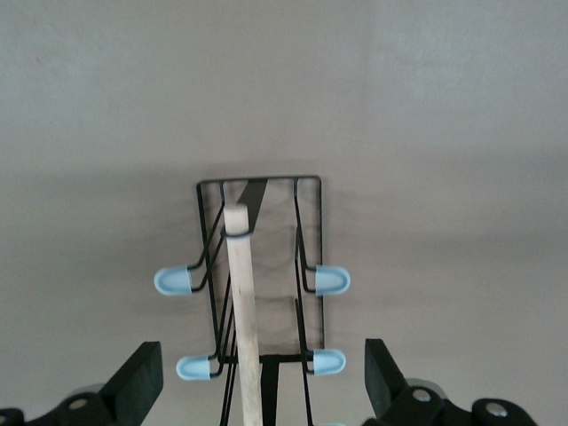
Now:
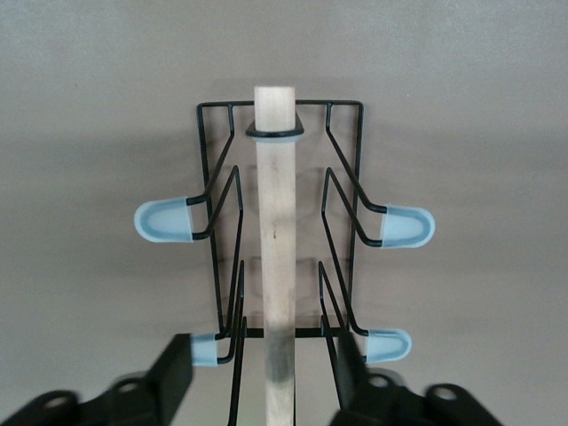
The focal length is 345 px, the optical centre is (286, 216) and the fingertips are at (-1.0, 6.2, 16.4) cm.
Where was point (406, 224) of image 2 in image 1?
[330, 279]
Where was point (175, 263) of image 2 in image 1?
[181, 303]
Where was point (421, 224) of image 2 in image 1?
[341, 278]
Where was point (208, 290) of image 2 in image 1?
[207, 324]
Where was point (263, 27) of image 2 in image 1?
[244, 126]
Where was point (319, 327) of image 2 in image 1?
[299, 353]
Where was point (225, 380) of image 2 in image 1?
[217, 390]
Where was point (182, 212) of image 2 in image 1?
[184, 274]
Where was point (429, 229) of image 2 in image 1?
[346, 281]
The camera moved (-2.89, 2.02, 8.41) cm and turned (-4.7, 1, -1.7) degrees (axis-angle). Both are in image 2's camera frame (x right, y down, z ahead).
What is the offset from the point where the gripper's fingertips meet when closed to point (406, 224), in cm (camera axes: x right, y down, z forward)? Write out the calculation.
Same point in image 1: (330, 279)
Lens distortion: small
Corrected for the turn = (330, 279) rotated by (4.7, -1, 1.7) degrees = (322, 251)
Shift in x = 322 - 406 = -84 px
Pixels from centre = 322 - 286 = 36 px
Depth = (focal length × move right - pixels from centre × move ahead) / shift = (345 × (-2.89) - 36 × 8.41) / (-84) = (-997.05 - 302.76) / (-84) = -1299.81 / (-84) = 15.5 cm
Right of the camera = (x - centre x) × depth / focal length = (406 - 286) × 15.5 / 345 = 5.4 cm
Down from the camera = (y - centre y) × depth / focal length = (224 - 216) × 15.5 / 345 = 0.4 cm
From the fingertips = (right, down, depth) - fingertips = (5.4, 0.4, 15.5) - (-1.0, 6.2, 16.4) = (6.4, -5.8, -0.9) cm
Would closing now pinch that exact spot? no
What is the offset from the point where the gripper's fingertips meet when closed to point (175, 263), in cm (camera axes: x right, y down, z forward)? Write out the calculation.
Same point in image 1: (181, 303)
Lens distortion: small
Corrected for the turn = (181, 303) rotated by (4.7, -1, 1.7) degrees = (174, 271)
Shift in y = 271 - 263 = 8 px, too small to triangulate
Estimated depth ≈ 33.0 cm
Right of the camera = (x - centre x) × depth / focal length = (175 - 286) × 33.0 / 345 = -10.6 cm
Down from the camera = (y - centre y) × depth / focal length = (263 - 216) × 33.0 / 345 = 4.5 cm
From the fingertips = (right, down, depth) - fingertips = (-10.6, 4.5, 33.0) - (-1.0, 6.2, 16.4) = (-9.6, -1.7, 16.6) cm
Would closing now pinch that exact spot? no
